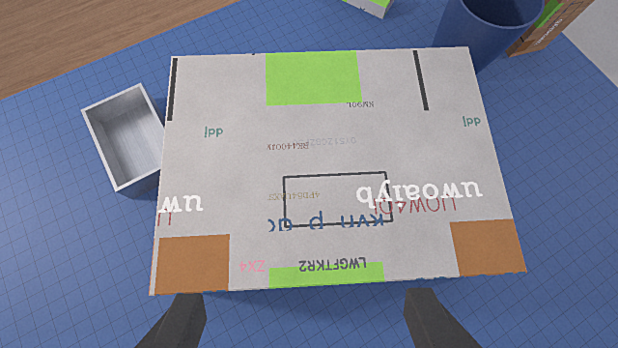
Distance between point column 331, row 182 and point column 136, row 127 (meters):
0.171 m
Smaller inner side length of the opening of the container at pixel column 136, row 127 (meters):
0.042 m
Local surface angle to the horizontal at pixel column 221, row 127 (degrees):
0 deg
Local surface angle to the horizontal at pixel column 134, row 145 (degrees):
0 deg
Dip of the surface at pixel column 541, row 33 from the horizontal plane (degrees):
90 deg
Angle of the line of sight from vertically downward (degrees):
18 deg
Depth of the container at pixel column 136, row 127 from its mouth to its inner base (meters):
0.020 m
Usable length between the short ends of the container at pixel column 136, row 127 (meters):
0.068 m
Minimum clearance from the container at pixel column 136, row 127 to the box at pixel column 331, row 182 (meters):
0.004 m
